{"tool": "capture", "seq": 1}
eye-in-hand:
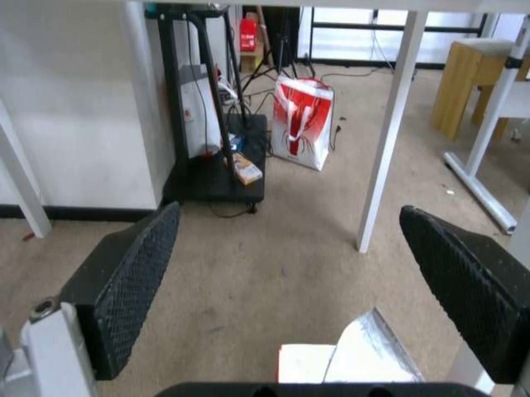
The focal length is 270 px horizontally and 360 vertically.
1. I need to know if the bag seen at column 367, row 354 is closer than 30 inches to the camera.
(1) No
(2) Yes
2
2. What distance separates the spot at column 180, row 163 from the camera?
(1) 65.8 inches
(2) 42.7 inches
2
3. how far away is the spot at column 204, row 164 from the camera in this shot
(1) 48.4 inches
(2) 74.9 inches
1
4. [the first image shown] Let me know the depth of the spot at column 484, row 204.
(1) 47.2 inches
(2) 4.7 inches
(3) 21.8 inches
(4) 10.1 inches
1
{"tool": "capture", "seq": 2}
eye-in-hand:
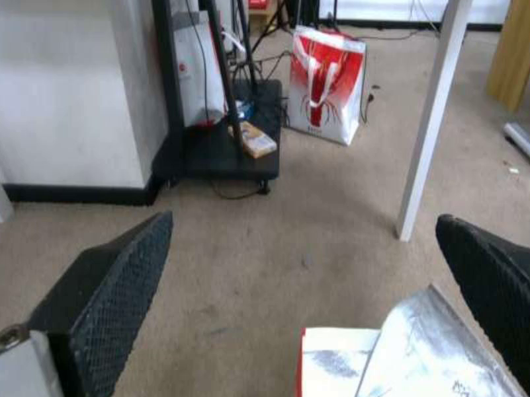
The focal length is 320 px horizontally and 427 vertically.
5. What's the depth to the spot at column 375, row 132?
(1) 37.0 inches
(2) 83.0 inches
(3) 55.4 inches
3
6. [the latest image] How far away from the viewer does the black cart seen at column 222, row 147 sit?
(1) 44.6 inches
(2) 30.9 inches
1
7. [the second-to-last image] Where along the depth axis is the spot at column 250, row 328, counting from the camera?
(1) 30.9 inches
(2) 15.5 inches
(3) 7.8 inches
1
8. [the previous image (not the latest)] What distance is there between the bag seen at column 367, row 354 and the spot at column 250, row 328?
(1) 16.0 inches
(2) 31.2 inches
1
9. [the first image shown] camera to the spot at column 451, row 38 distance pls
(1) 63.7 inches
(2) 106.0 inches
2
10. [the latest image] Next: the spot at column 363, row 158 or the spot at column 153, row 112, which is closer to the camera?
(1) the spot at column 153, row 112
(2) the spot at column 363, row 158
1
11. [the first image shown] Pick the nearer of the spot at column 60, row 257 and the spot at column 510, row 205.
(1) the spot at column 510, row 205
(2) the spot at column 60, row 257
2
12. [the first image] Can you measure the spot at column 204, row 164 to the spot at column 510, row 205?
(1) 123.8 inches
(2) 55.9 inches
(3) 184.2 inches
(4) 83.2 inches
2
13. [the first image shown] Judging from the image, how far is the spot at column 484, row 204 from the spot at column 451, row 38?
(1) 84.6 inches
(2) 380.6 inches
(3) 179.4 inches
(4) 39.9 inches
1
